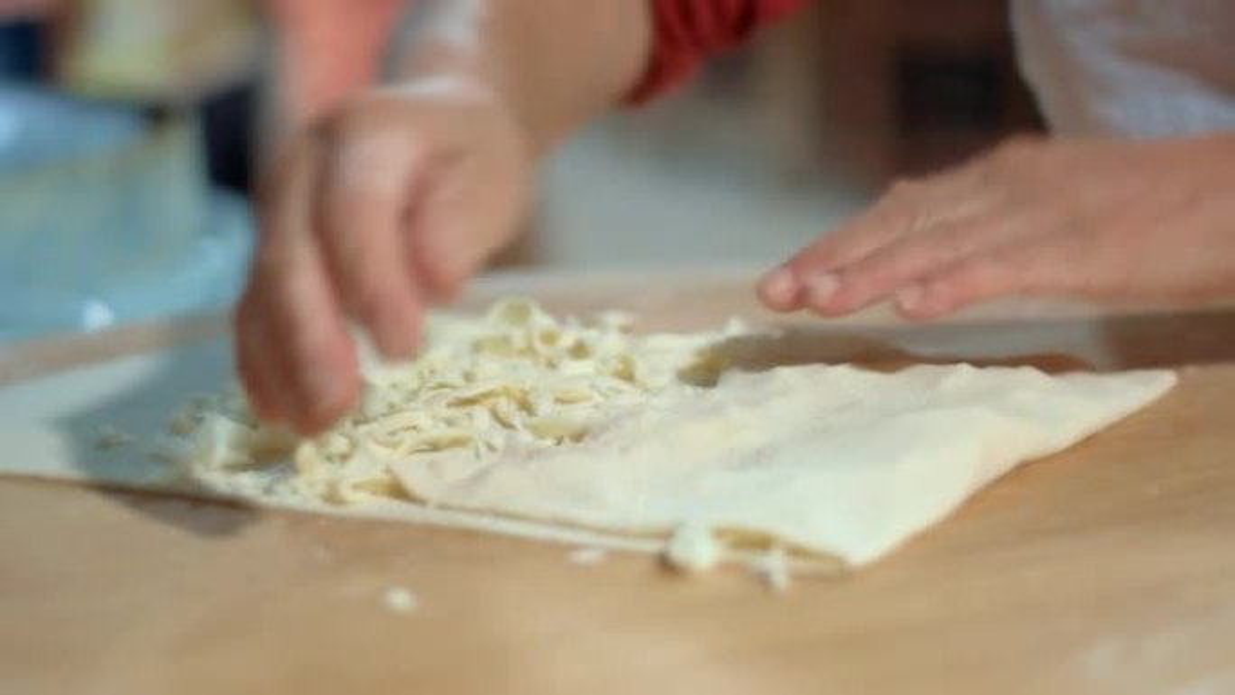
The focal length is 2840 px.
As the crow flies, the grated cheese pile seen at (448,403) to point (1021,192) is 8 inches.
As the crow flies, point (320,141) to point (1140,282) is 11 inches.
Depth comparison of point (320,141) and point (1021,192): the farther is point (1021,192).
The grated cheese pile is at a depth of 35 inches.
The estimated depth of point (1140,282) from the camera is 36 inches.
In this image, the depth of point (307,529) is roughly 32 inches.
